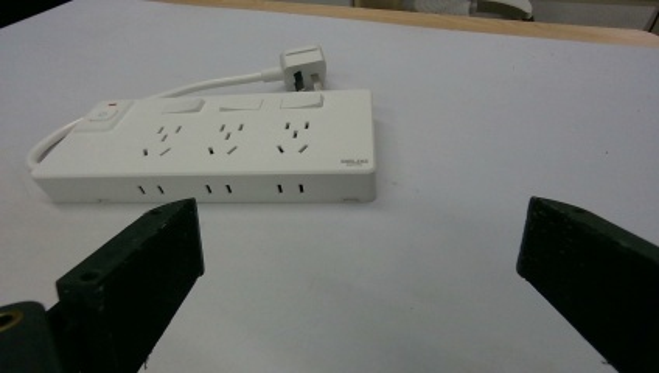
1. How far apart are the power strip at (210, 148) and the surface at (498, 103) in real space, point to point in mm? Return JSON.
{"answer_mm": 213}
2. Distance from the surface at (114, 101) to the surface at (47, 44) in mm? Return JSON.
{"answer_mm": 282}
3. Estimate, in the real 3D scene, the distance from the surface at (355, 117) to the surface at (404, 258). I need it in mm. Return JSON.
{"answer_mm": 97}
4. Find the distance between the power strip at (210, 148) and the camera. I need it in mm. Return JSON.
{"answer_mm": 211}
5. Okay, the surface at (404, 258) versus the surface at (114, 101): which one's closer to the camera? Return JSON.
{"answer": "surface at (404, 258)"}
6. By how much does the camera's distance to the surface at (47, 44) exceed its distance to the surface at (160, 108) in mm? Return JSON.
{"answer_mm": 179}
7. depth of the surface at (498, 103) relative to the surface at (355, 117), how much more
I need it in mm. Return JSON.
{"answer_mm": 39}
